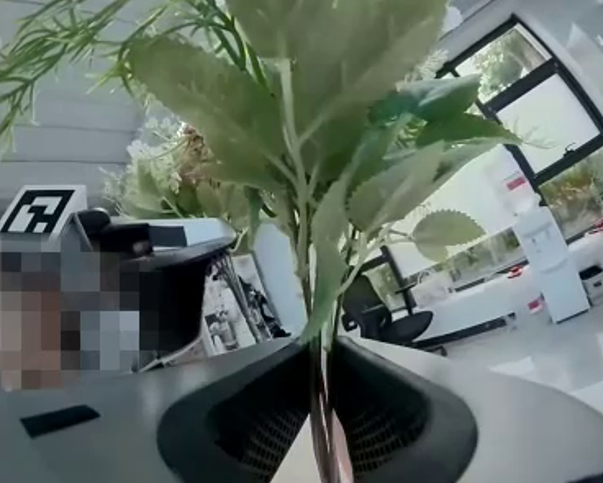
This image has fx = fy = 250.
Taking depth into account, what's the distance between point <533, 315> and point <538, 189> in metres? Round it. 1.2 m
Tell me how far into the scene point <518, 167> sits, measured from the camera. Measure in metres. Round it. 1.4 m
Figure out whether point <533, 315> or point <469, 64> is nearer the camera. point <533, 315>
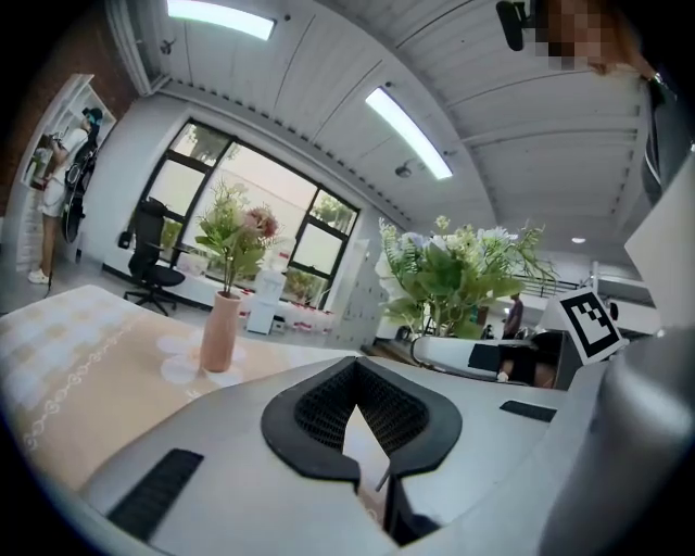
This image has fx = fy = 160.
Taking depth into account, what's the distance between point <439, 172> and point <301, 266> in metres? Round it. 2.5 m
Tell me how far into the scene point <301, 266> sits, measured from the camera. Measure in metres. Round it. 2.8 m
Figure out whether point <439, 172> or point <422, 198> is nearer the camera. point <439, 172>
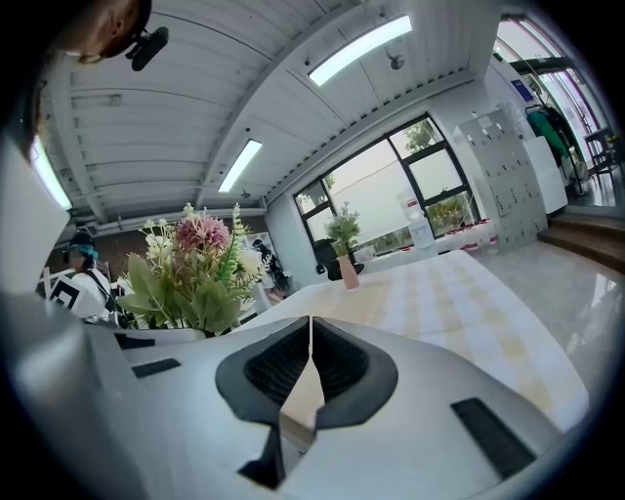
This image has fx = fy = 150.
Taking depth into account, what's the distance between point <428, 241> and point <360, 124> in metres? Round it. 2.3 m
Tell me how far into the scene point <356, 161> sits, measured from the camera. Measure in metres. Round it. 2.7 m
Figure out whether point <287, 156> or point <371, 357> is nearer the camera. point <371, 357>
